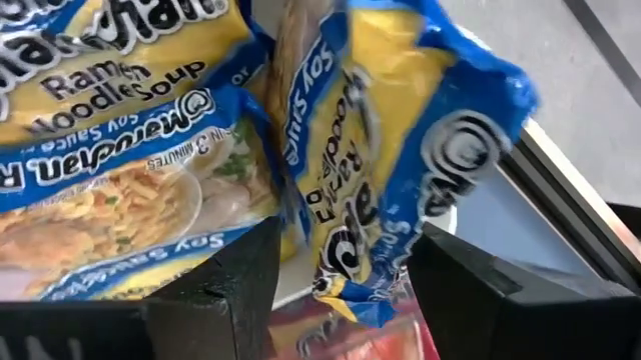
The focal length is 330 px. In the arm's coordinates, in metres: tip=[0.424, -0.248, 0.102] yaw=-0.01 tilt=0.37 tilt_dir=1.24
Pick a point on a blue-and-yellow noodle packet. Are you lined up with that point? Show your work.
Blue-and-yellow noodle packet: at (376, 170)
Where the gripper would land: (350, 233)
Gap right in the image ~ -0.003 m
Gap up in the image ~ 0.021 m
Image right, in the arm's axes = (cos(yaw), sin(yaw)) = (cos(-0.01), sin(-0.01)) = (1.000, -0.010)
Image up, in the arm's axes = (-sin(yaw), cos(yaw)) = (0.010, 1.000)
Move = gap right * image right + gap up * image up = -0.003 * (1.000, -0.010) + 0.021 * (0.010, 1.000) = (-0.003, 0.021) m
Target = tip + move = (0.424, -0.248) + (-0.003, 0.021) = (0.421, -0.227) m
Distance to move = sqrt((-0.003)**2 + 0.021**2) = 0.021 m
Lined up (within 0.02 m)? 0.021 >= 0.02, so no
